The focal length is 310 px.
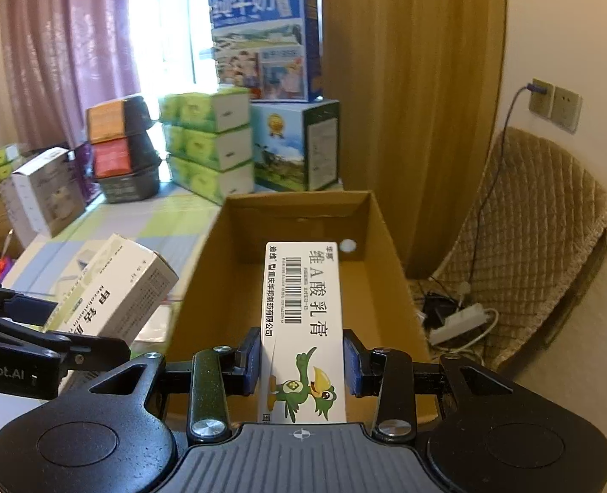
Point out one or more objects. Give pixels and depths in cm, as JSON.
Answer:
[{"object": "cardboard box", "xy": [302, 208], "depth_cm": 46.0}, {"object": "ointment box", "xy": [302, 323], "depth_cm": 13.3}]

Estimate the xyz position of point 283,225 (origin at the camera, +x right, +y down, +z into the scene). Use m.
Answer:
(-0.031, -0.032, 0.478)

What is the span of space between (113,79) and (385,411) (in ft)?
6.023

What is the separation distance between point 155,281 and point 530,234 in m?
0.711

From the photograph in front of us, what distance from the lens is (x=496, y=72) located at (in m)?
0.661

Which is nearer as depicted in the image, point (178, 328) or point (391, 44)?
point (178, 328)

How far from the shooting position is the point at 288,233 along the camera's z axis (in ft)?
1.596

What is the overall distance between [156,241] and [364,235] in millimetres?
403

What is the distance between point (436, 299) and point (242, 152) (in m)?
0.641

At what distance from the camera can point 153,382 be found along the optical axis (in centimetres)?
7.0

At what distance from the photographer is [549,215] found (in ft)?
1.683

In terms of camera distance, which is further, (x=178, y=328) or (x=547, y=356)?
(x=547, y=356)

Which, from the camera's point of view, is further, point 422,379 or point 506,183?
point 506,183

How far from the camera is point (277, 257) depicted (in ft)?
0.499

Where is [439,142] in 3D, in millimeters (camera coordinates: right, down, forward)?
(377, -291, 794)

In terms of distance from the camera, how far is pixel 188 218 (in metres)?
0.652

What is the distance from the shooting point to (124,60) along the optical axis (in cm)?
123.2

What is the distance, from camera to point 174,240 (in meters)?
0.593
